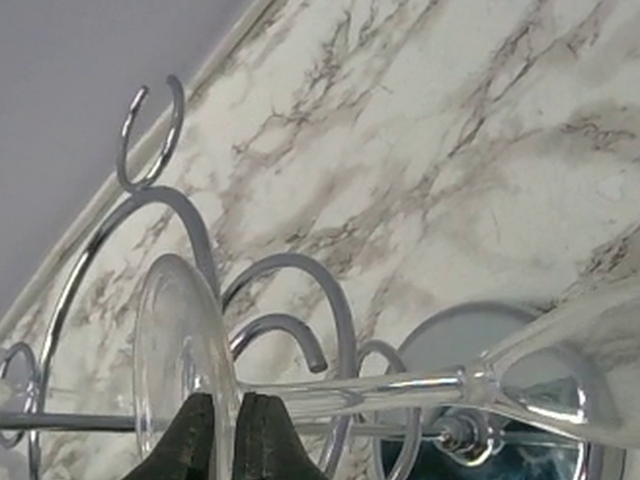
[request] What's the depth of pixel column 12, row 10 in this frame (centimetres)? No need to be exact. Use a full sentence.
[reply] From where the picture was taken, pixel column 12, row 10 is about 63cm away.
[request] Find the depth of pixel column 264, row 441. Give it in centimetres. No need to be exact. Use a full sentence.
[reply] From the lens, pixel column 264, row 441 is about 11cm away.
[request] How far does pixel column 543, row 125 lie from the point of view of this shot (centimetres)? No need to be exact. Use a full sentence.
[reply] Pixel column 543, row 125 is at a depth of 44cm.
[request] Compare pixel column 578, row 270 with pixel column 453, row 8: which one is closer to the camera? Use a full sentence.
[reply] Looking at pixel column 578, row 270 and pixel column 453, row 8, what sits nearer the lens is pixel column 578, row 270.
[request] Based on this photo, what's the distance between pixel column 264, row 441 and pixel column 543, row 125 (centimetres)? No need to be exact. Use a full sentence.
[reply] The real-world distance between pixel column 264, row 441 and pixel column 543, row 125 is approximately 37cm.
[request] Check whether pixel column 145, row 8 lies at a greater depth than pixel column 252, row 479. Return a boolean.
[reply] True
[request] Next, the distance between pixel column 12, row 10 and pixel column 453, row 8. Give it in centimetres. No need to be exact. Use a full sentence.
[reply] Going straight from pixel column 12, row 10 to pixel column 453, row 8 covers 36cm.
